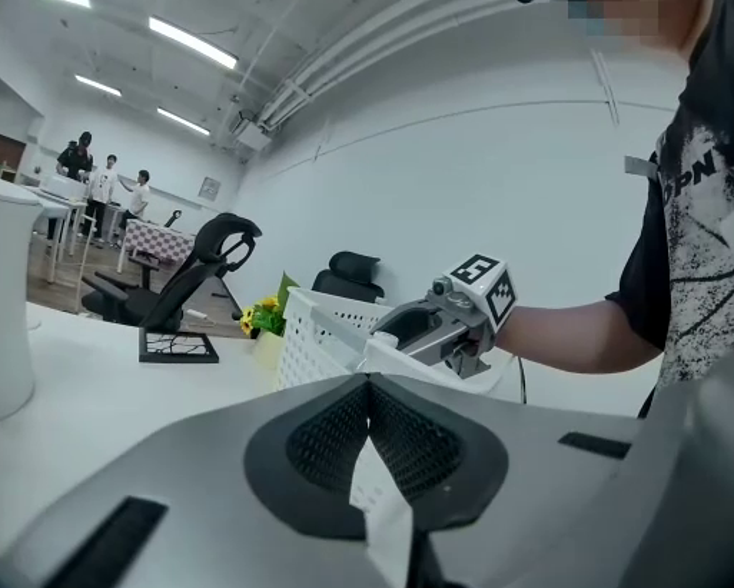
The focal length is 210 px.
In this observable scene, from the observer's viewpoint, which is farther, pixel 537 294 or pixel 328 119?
pixel 328 119

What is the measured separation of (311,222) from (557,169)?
1826 mm

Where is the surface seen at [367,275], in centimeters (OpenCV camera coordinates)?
(0.0, -9.7, 113.4)

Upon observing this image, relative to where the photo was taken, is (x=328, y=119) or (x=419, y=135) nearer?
(x=419, y=135)

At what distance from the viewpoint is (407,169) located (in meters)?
1.225

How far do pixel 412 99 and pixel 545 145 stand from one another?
1.124 m

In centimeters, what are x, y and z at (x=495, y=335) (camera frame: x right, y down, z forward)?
(15.6, 5.3, 24.2)

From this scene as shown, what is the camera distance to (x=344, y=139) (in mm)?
1792

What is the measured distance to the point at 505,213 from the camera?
0.820 m

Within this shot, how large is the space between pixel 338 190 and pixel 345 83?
77.10 inches

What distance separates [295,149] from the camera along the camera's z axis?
8.592 feet

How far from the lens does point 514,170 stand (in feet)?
2.607

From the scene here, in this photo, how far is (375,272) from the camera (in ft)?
4.186

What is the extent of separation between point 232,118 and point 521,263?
5078mm

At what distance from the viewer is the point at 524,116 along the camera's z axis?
0.747 metres

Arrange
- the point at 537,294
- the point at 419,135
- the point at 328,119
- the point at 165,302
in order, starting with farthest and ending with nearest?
1. the point at 328,119
2. the point at 419,135
3. the point at 537,294
4. the point at 165,302

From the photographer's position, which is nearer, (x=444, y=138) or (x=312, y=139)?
(x=444, y=138)

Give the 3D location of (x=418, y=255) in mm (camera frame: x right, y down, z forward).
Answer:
(270, -200, 1101)

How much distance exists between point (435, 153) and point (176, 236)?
3.422 meters

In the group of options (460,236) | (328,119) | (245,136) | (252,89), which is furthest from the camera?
(245,136)

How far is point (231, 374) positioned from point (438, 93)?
1.909 metres

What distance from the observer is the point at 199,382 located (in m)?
0.309

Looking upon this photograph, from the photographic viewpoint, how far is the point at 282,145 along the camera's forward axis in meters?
3.110
